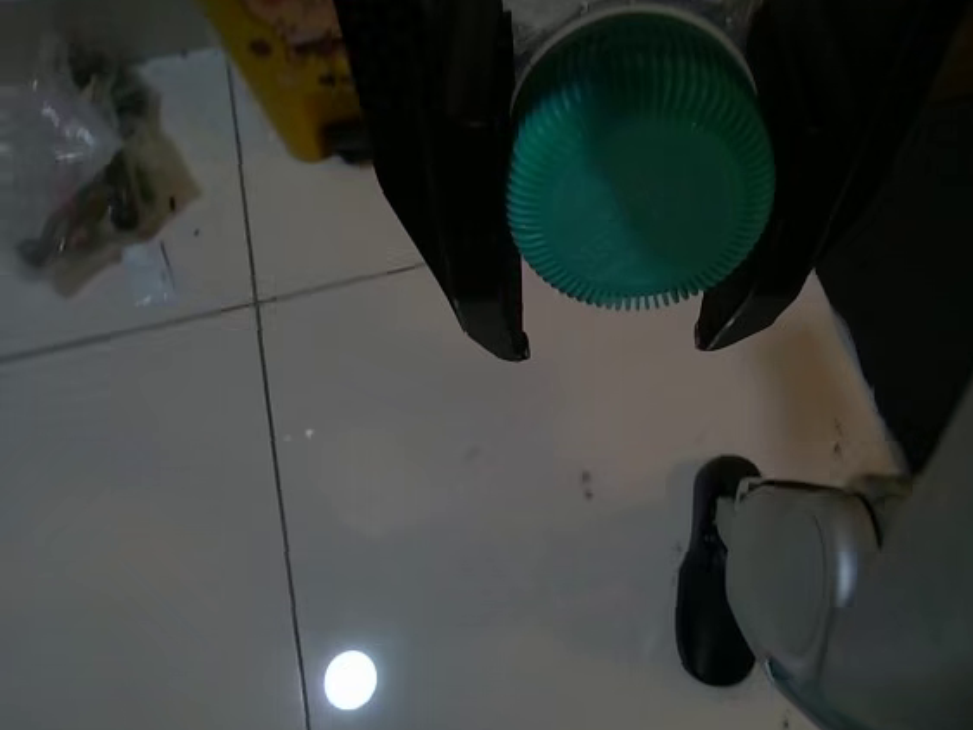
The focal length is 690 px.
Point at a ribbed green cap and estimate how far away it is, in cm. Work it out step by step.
Location: (635, 158)
Edge pixels: (510, 153), (773, 153)
Apparent span = 773 - 510 = 263 px
Physical span ≈ 2.7 cm
Depth = focal length × physical span / apparent span = 690 × 2.7 / 263 = 7.1 cm
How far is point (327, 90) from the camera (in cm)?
62.6
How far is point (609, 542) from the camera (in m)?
0.619
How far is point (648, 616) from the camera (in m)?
0.603
